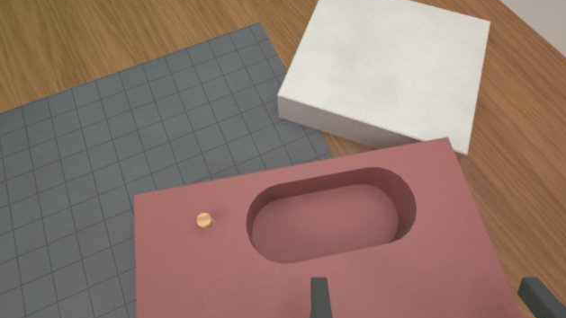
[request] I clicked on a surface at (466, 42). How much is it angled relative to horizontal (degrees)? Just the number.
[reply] 0
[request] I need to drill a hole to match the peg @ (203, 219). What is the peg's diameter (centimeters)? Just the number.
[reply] 0.7
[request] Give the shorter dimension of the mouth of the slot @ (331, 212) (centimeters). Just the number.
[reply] 4.0
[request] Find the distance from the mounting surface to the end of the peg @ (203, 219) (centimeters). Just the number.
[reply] 0.9
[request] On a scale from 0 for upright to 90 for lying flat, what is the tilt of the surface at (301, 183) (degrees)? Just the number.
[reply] 1
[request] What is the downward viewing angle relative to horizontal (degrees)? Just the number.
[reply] 69
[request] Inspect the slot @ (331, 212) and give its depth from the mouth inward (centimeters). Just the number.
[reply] 3.2
